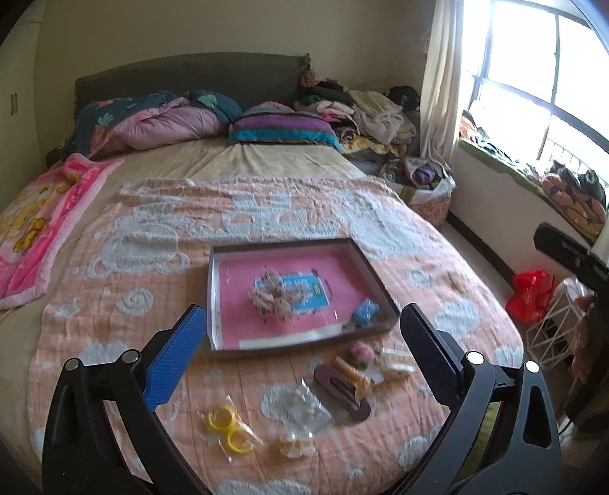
For this image, determine the depth of the pink pom-pom near [362, 351]. Round it.
Answer:
Roughly 32 centimeters.
Measure the bed near [107, 289] to the pink pom-pom near [362, 351], straight line. Round it.
Answer:
Roughly 48 centimeters.
Which would the camera see as farther away: the bed near [107, 289] or the point at [189, 389]?
Answer:
The bed near [107, 289].
What is the range offset of the point at [192, 77] behind the pale clip near [296, 446]? Round it.
Answer:
Roughly 119 centimeters.
Guess how far the tray near [374, 274] is from the lens. Round it.
Answer:
Roughly 45 centimeters.
Measure the dark oval clip near [342, 390] to the point at [160, 116], straight line. Round it.
Answer:
Roughly 141 centimeters.
